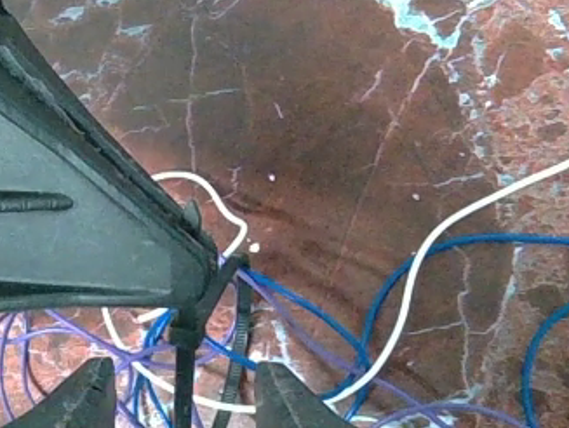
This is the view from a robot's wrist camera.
The camera's distance to the point at (441,300) comes out to 0.209 metres.
From the viewpoint of this photo, the point at (361,110) is 0.231 metres away.
In the real scene, the point at (251,321) and the point at (361,110) are separated by 0.077 metres, point to point.
The straight-line distance between the point at (39,270) and the point at (503,263) is 0.131 metres.
Of the point at (435,359) and the point at (11,333), the one in front from the camera's view is the point at (435,359).
Comparing how far the point at (39,270) and the point at (503,263) are from the camera, the farther is the point at (503,263).
